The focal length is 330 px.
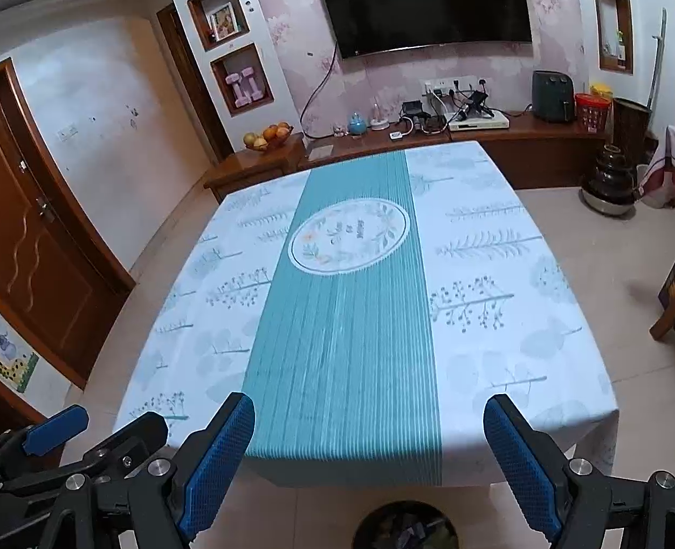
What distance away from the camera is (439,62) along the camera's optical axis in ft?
5.700

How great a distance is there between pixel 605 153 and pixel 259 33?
2219mm

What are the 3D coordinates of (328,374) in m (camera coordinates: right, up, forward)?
(-0.013, -0.124, 0.403)

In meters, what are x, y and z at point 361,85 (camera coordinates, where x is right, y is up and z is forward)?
(0.128, 1.244, 1.915)

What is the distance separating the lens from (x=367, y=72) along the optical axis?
1.850 metres

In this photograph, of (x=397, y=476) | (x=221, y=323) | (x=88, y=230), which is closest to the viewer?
(x=397, y=476)

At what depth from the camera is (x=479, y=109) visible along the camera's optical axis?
5.834ft

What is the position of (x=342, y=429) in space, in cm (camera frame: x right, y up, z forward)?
(0.4, -17.6, 34.9)

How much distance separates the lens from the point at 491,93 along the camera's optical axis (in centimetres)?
181.3

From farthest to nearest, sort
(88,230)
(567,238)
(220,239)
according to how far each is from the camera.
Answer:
(88,230) → (567,238) → (220,239)

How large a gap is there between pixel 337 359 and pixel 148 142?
3.171 metres

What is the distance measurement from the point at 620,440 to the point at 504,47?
2.225 m

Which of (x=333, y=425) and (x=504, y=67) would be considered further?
(x=504, y=67)

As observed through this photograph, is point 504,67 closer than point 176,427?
No

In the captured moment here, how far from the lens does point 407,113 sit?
1.901 metres

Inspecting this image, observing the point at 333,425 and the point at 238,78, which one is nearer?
the point at 333,425

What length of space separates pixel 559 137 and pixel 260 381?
206.6 centimetres

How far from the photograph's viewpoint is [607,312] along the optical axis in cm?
106.4

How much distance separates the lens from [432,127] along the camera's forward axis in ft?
5.971

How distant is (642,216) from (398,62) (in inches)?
72.11

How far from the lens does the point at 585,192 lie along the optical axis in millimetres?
1535

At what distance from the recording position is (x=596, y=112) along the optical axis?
4.620 ft

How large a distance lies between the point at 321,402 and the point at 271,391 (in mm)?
69
